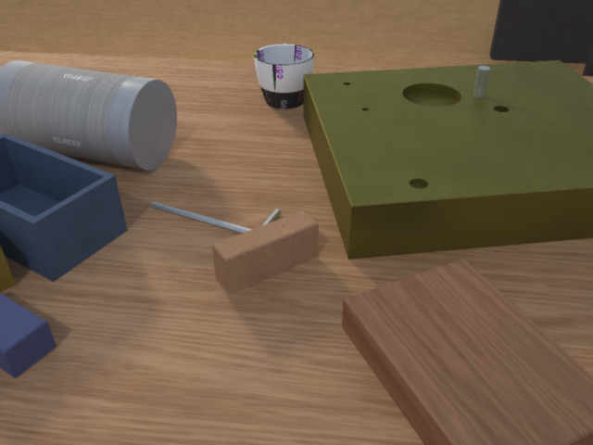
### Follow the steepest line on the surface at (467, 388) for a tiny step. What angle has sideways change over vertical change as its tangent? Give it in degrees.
90 deg

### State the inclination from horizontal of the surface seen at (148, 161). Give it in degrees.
90 deg

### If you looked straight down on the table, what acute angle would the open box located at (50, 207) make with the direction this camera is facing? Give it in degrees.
58 deg

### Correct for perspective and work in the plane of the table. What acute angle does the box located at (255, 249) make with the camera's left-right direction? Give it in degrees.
33 deg

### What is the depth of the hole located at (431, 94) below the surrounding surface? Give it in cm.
0.7 cm

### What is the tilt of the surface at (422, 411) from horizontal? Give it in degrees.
88 deg

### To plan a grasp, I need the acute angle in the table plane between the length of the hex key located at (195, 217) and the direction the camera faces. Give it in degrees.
65 deg

